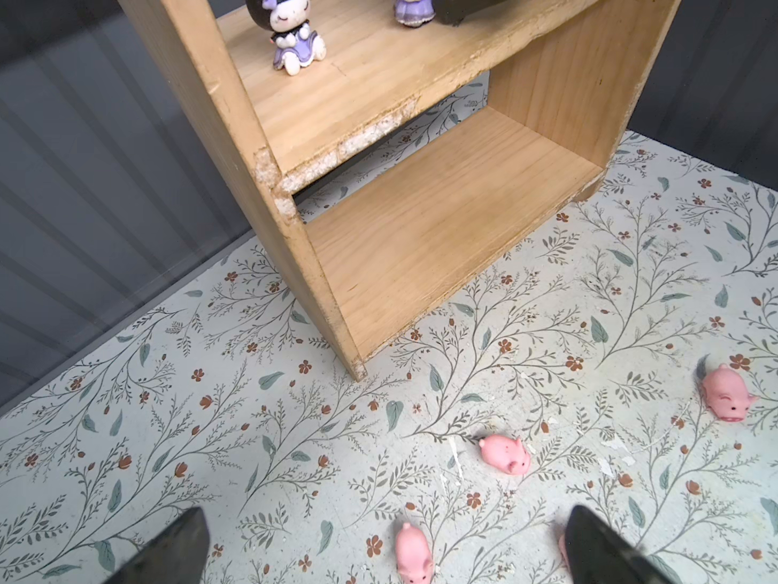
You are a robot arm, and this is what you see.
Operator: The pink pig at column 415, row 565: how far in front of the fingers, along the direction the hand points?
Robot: Approx. 13.0 centimetres.
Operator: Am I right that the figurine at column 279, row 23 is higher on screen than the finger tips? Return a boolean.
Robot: True.
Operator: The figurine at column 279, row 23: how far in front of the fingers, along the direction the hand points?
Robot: Approx. 19.9 centimetres.
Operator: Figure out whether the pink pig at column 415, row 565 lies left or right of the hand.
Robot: Right.
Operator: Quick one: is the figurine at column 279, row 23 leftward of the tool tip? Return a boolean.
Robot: True
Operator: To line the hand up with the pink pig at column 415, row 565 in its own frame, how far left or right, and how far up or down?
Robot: 2.8 centimetres to the right and 23.0 centimetres down.
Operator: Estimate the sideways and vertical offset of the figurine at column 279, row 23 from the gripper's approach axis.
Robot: 5.8 centimetres to the left and 13.8 centimetres up.
